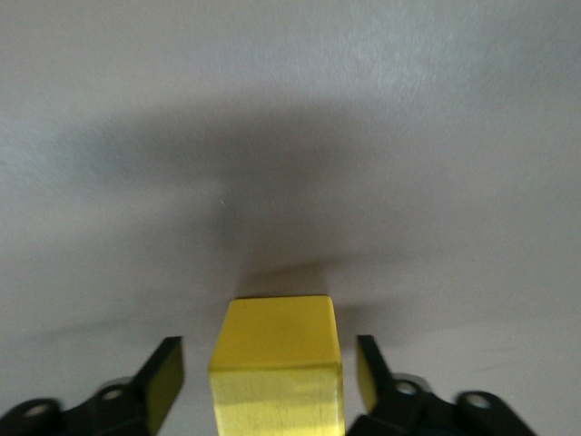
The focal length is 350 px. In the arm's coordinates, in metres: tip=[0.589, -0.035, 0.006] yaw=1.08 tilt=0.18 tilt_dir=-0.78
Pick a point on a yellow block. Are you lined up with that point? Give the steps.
Yellow block: pixel (275, 363)
Spot straight below the gripper: (269, 347)
Offset right in the image: about 0.006 m
Offset up in the image: about 0.020 m, after correcting for the viewing angle (in raw pixels, the point is below the landing spot)
Image right, in the arm's axes = (cos(yaw), sin(yaw)) = (cos(1.08), sin(1.08)) = (0.471, 0.882)
Image up, in the arm's axes = (-sin(yaw), cos(yaw)) = (-0.882, 0.471)
Move = offset right * image right + offset up * image up = 0.006 * (0.471, 0.882) + 0.020 * (-0.882, 0.471) = (-0.015, 0.015) m
Target = tip + move = (0.589, -0.035) + (-0.015, 0.015) = (0.574, -0.020) m
Length of the move = sqrt((-0.015)^2 + 0.015^2) = 0.021 m
Lined up (within 0.02 m)? 0.021 >= 0.02, so no
